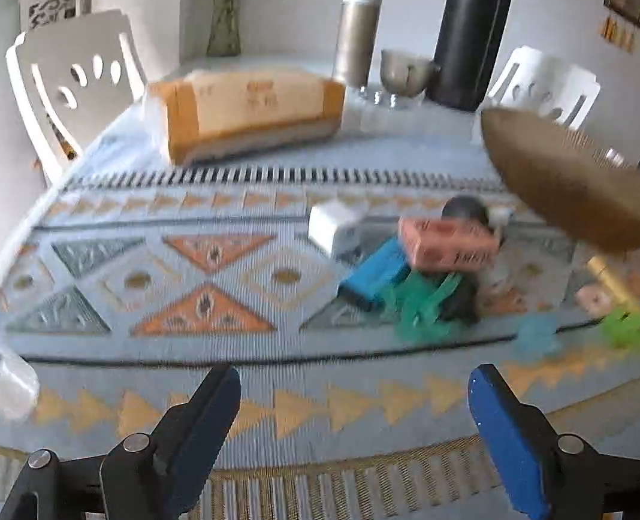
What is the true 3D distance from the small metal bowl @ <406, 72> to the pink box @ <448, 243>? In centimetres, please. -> 50.1 centimetres.
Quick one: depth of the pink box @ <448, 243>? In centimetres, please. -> 21.2 centimetres.
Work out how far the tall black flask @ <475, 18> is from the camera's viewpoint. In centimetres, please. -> 49.9 centimetres.
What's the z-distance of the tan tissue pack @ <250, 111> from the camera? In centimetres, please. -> 33.5 centimetres.
